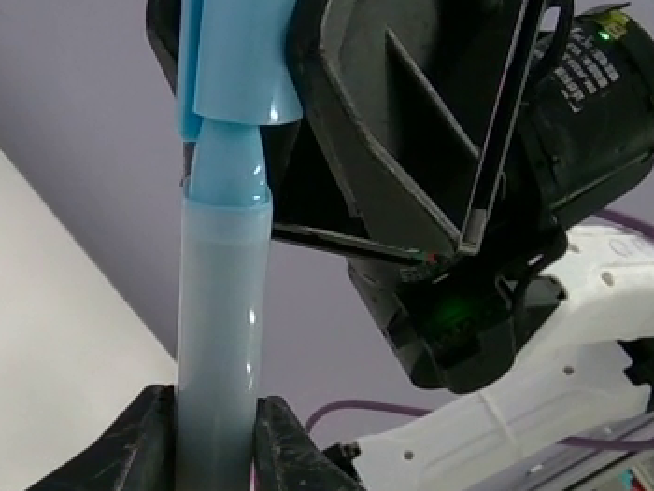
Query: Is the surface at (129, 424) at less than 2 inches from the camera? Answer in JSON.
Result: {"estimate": false}
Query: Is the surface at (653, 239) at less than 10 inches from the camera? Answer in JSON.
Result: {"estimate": false}
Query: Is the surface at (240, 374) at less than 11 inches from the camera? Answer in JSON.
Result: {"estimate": true}
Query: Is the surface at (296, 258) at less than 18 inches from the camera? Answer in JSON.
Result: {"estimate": false}
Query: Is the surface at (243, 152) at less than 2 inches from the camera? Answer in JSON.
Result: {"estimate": false}
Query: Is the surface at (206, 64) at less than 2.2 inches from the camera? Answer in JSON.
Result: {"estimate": false}
